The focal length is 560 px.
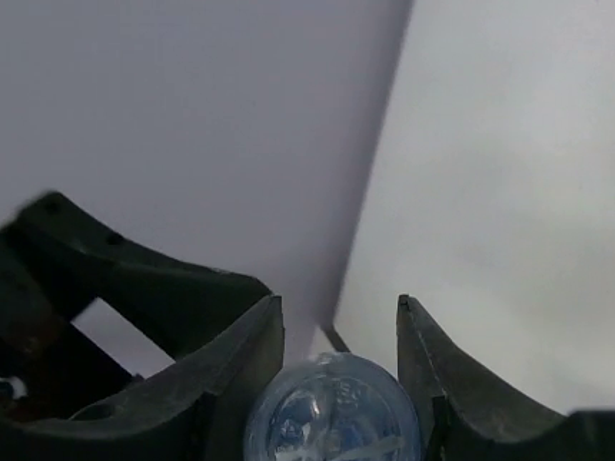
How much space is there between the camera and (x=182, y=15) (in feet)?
2.217

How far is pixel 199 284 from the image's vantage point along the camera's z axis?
0.719 ft

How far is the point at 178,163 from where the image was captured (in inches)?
27.46

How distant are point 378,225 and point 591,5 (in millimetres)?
329

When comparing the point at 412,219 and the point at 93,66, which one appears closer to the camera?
the point at 412,219

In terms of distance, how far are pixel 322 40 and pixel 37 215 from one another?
21.09 inches

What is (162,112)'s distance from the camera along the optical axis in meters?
0.687

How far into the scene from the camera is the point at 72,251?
23.4cm

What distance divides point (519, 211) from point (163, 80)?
483 mm

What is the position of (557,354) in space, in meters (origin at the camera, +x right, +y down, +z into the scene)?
(0.130, 0.065, 0.280)

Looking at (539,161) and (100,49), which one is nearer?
(539,161)

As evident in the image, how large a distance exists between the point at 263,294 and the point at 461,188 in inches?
10.33

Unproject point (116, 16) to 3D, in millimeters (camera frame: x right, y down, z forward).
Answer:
(-217, -244, 665)

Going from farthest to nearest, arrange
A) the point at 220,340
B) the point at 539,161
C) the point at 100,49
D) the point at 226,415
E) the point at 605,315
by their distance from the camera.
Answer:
the point at 100,49
the point at 539,161
the point at 605,315
the point at 220,340
the point at 226,415

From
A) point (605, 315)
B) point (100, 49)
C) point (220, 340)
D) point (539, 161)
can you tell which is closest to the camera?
point (220, 340)

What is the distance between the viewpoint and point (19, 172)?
67.0 centimetres

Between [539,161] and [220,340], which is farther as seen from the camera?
[539,161]

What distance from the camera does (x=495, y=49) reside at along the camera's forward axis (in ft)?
1.385

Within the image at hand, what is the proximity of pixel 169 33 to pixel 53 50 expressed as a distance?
0.128 metres

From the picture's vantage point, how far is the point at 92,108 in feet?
2.209

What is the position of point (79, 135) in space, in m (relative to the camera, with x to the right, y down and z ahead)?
(-0.262, -0.109, 0.675)

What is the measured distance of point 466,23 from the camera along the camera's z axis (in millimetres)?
486

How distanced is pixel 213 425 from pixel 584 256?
24.8 cm
